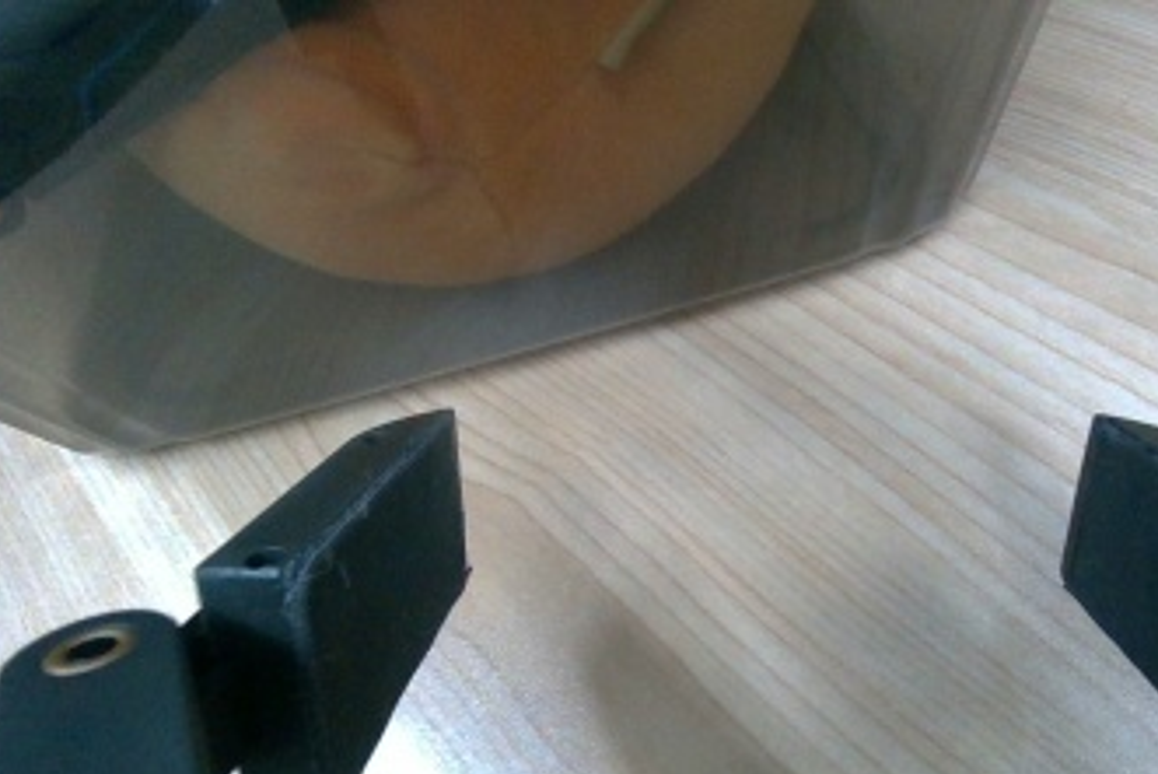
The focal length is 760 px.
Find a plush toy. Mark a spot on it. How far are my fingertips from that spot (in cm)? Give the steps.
Where the fingertips would meet: at (748, 464), depth ≈ 11.2 cm
Plush toy: at (439, 141), depth ≈ 9.9 cm
Ahead = object depth − fingertip depth = 9.9 − 11.2 = -1.3 cm
Right of the fingertips ≈ -4.1 cm
Down from the fingertips ≈ -4.3 cm
Total distance = √(ahead² + right² + down²) = √((-1.3)² + (-4.1)² + (-4.3)²) = 6.1 cm
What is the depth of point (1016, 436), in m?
0.131
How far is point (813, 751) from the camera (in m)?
0.110
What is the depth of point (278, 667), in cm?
6.3
